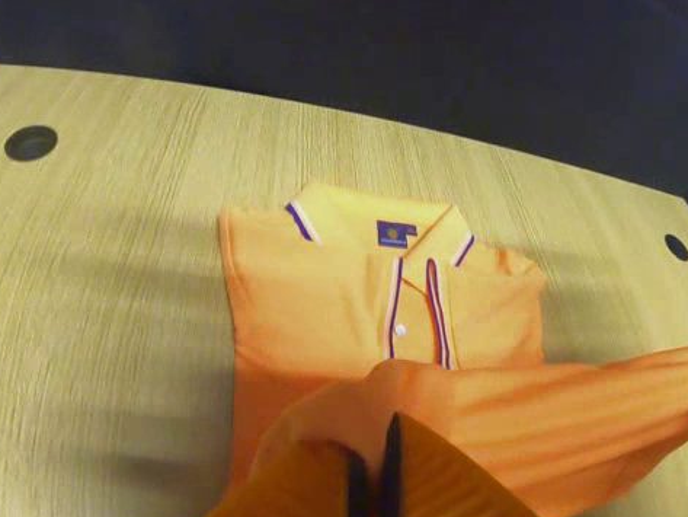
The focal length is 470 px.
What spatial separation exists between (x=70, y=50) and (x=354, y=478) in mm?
579

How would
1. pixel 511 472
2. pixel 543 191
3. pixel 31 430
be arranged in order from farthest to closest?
pixel 543 191 → pixel 31 430 → pixel 511 472

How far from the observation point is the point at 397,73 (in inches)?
18.98

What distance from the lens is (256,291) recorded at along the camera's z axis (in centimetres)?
36.9

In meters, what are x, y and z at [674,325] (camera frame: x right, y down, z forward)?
(0.406, 0.102, 0.468)

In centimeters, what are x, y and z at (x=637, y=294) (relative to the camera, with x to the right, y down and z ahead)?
(35.8, 5.7, 48.9)

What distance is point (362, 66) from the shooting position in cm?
47.4

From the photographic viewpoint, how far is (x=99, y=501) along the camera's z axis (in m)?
0.234

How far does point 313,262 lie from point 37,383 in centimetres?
25.3

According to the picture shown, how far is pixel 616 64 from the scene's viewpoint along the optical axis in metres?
0.431

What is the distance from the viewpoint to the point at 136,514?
0.778 feet

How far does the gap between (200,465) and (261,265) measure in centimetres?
18.9

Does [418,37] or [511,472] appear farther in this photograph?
[418,37]

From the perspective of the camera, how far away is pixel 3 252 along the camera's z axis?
0.324 metres

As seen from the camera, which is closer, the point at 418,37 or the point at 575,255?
the point at 418,37

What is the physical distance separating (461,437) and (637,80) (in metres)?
0.525

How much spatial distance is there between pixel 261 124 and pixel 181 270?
235 mm

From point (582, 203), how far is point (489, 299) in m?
0.287

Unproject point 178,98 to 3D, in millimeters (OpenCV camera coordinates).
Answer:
(-202, -213, 503)

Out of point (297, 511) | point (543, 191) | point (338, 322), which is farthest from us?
point (543, 191)

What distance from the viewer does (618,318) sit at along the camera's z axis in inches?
17.89

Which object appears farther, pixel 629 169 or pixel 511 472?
pixel 629 169

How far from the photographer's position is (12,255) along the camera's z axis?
326 millimetres
